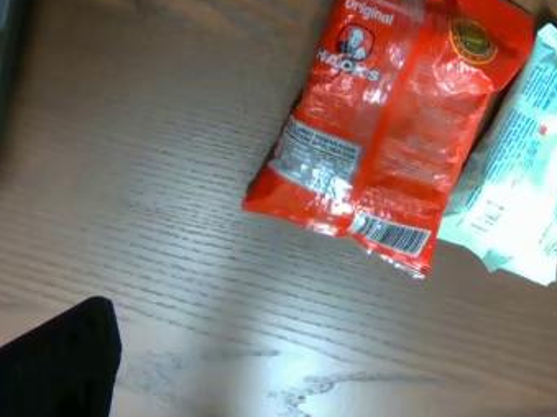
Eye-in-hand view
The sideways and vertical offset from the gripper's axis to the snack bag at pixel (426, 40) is 40 millimeters to the right and 2 millimeters up.
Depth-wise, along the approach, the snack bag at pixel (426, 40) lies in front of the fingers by 182 millimeters.
